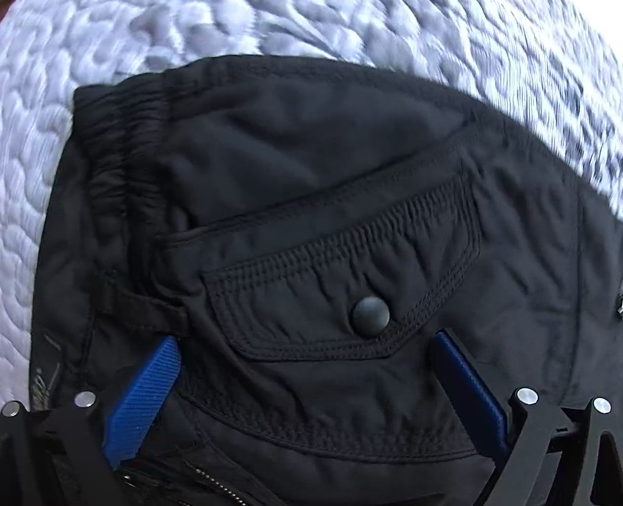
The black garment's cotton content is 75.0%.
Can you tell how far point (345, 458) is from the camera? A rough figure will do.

Around 0.11 meters

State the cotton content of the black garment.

The black garment's cotton content is 75.0%.

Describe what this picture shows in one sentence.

A black garment with an elastic section and a buttoned pocket flap lies on a white textured cloth, with a gripper's two blue-padded fingers in front of it.

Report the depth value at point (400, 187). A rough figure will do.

Around 0.13 meters

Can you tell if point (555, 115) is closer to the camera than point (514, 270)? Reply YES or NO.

NO

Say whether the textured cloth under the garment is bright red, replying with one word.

No

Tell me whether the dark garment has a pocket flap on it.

Yes, the dark garment has a pocket flap.

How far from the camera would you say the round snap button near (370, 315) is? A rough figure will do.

Around 0.12 meters

